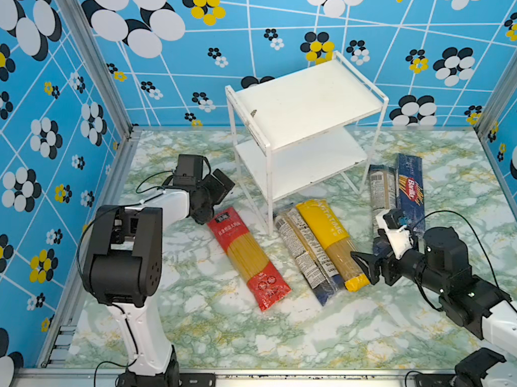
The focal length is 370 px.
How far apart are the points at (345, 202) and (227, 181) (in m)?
0.342
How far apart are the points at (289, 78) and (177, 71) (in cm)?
40.7
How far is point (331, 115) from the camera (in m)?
0.793
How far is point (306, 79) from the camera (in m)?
0.873
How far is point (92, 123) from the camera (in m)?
1.078
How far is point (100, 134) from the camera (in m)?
1.126
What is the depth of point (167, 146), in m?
1.186
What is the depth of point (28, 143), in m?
0.809
